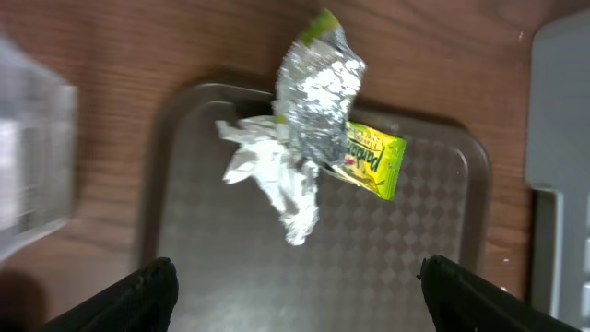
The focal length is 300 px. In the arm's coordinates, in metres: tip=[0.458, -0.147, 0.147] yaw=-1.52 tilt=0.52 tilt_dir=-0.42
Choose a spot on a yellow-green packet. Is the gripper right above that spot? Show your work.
Yellow-green packet: pixel (370, 170)
Where the gripper would land: (247, 208)
Offset right in the image: about 0.103 m
Offset up in the image: about 0.032 m
Image right, in the arm's axes = (cos(yaw), sin(yaw)) = (cos(-1.52), sin(-1.52)) = (0.051, -0.999)
Image up, in the arm's axes = (-sin(yaw), cos(yaw)) = (0.999, 0.051)
Move = offset right * image right + offset up * image up = 0.103 * (0.051, -0.999) + 0.032 * (0.999, 0.051) = (0.037, -0.101) m
New position = tip + move = (0.458, -0.147) + (0.037, -0.101) = (0.495, -0.248) m
Distance to move = sqrt(0.037^2 + (-0.101)^2) = 0.108 m
Lined up (within 0.02 m)? 0.108 >= 0.02, so no
